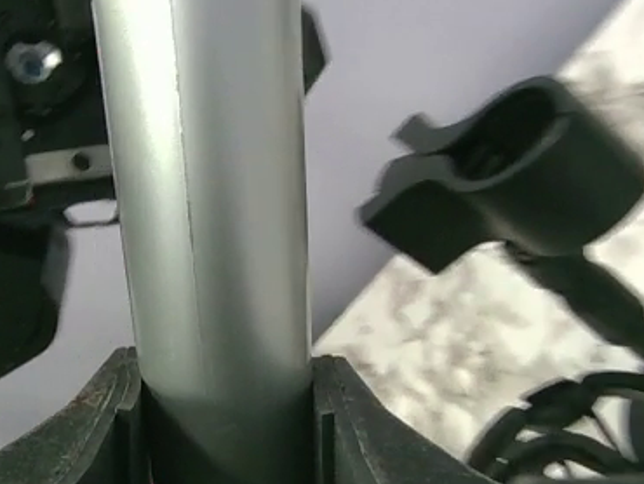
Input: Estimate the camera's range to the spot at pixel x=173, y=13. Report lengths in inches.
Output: 4.0 inches
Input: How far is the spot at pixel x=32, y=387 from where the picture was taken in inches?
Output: 27.0 inches
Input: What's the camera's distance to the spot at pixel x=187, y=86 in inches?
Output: 4.1 inches
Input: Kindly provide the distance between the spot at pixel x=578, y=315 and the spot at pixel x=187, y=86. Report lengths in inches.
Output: 9.2 inches
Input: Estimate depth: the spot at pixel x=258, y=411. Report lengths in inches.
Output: 4.6 inches
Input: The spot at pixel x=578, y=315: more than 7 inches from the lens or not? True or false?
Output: true
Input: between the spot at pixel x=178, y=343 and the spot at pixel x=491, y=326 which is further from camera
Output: the spot at pixel x=491, y=326
